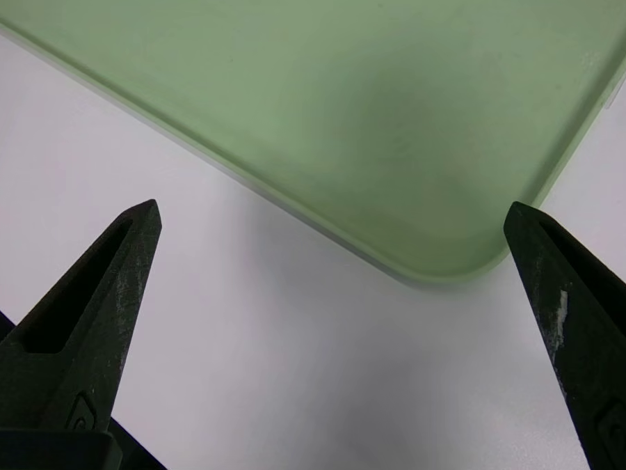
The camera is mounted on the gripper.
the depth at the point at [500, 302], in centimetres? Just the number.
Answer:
19.9
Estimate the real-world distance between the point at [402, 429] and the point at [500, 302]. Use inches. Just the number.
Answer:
2.8
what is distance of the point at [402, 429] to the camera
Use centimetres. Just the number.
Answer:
19.9
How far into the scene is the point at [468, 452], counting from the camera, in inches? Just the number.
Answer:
7.6
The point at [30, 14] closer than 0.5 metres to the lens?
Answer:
yes
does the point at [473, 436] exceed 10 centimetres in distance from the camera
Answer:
yes
